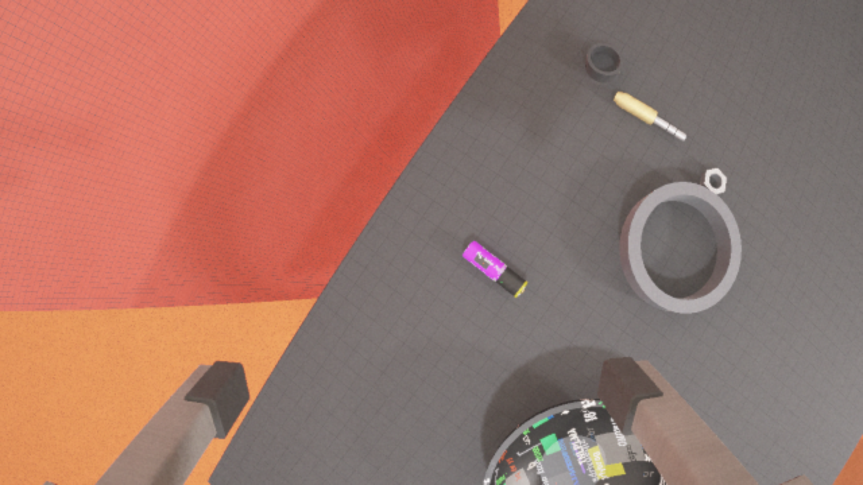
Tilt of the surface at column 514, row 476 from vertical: 50 deg
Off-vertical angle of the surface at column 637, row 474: 47 deg
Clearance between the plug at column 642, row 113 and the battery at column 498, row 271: 6.1 inches
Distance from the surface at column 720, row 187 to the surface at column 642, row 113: 3.4 inches
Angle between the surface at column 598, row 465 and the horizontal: 1 deg
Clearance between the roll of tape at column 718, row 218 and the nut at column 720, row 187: 0.2 inches
